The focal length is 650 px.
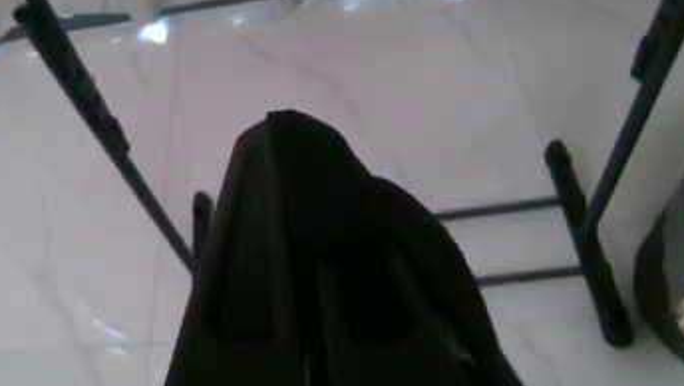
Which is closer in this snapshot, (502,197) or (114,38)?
(502,197)

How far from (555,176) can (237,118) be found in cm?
67.6

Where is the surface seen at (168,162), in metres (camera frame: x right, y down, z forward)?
(-0.400, -0.070, 1.437)

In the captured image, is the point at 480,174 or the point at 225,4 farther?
the point at 225,4

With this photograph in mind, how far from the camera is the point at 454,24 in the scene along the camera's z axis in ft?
5.162

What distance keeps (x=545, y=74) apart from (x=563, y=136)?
0.164m

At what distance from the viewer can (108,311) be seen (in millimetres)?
1254

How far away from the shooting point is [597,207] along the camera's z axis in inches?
44.56

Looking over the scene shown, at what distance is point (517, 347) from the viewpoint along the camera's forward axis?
1175 millimetres

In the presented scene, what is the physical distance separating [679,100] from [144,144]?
113.8cm

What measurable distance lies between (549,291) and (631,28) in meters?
0.667

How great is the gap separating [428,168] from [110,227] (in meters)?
0.690

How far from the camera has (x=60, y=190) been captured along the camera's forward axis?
141.6cm

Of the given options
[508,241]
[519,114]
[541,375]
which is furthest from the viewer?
[519,114]

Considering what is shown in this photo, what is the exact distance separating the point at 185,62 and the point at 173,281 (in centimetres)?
59.8

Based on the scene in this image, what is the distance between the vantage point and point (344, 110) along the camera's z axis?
4.811ft

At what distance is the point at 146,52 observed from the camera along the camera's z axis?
1616mm

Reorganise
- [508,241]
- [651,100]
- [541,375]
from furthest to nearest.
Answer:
[508,241], [541,375], [651,100]

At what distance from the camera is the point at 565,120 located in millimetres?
1412

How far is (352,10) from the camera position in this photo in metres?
1.624

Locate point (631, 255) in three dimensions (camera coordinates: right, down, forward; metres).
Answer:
(0.505, 0.109, 1.254)

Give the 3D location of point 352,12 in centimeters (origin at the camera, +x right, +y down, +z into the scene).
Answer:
(2.4, -45.1, 162.0)

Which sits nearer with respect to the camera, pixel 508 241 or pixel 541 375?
pixel 541 375
